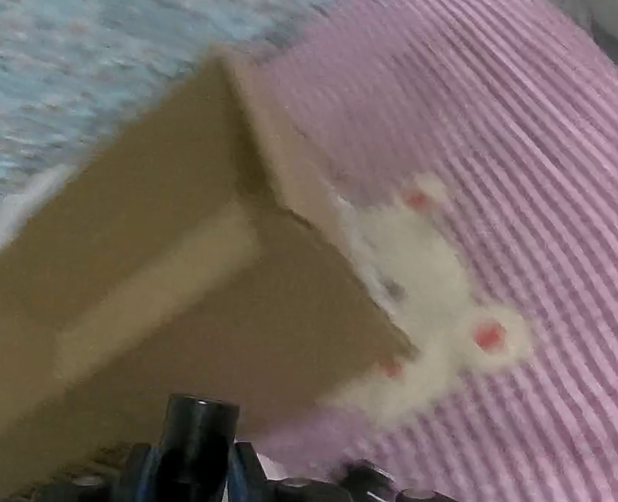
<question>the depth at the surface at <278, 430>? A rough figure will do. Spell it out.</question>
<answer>twenty-nine centimetres</answer>
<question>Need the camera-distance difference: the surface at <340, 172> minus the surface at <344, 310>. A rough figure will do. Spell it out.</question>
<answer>fifteen centimetres</answer>
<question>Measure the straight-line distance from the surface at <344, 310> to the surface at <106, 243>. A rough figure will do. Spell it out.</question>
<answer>twenty-seven centimetres</answer>
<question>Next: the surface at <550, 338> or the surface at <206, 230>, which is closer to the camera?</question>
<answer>the surface at <550, 338></answer>
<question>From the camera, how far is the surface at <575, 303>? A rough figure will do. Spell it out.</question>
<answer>twenty-four centimetres</answer>
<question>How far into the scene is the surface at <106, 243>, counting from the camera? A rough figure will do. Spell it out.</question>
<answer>forty-four centimetres</answer>
